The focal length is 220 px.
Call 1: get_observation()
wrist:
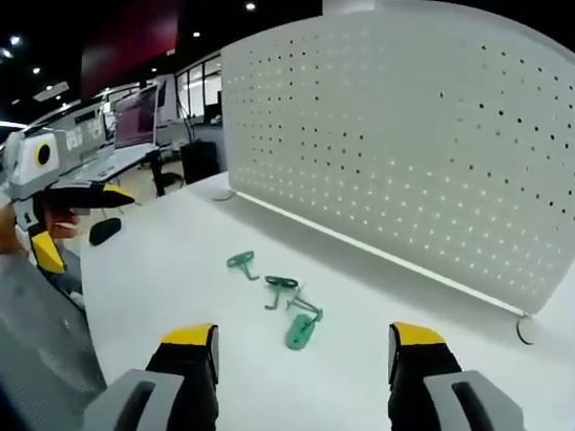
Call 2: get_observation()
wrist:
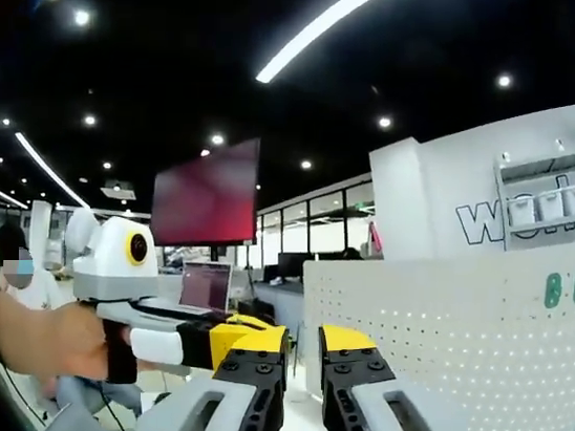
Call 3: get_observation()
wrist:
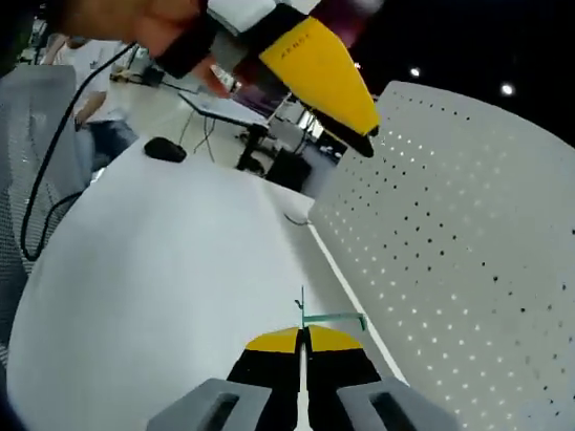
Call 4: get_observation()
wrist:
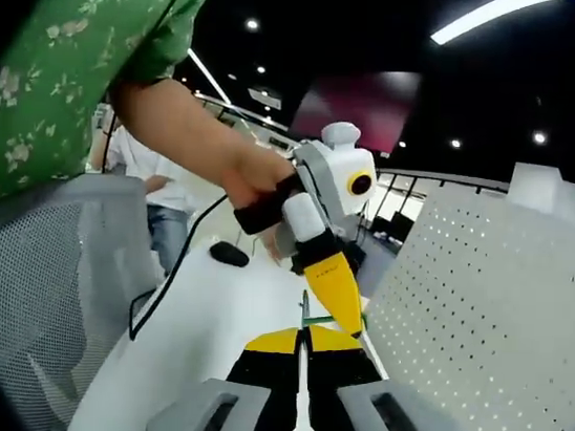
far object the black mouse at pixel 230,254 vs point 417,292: the black mouse at pixel 230,254
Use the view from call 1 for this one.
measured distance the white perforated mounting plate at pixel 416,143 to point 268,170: 285 millimetres
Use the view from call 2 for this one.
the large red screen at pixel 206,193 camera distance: 756 millimetres
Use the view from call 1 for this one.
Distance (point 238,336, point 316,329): 89 millimetres
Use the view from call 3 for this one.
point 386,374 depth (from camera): 208 millimetres
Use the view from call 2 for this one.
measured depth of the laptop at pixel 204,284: 825 millimetres
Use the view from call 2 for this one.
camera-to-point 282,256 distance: 3006 millimetres
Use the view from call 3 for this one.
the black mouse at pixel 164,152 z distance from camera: 398 millimetres
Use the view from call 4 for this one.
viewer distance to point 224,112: 5683 millimetres
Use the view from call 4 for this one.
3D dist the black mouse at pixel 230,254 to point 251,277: 73 millimetres
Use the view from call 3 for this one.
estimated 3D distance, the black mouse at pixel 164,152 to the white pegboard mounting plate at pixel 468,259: 540 millimetres
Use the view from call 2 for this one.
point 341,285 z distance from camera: 412 millimetres
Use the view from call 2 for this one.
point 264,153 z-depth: 3952 millimetres
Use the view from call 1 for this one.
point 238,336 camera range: 220 millimetres
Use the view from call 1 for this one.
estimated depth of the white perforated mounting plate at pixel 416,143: 231 millimetres
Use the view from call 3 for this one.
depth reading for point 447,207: 229 millimetres
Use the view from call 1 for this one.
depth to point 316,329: 227 millimetres
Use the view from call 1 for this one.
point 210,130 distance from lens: 2393 millimetres
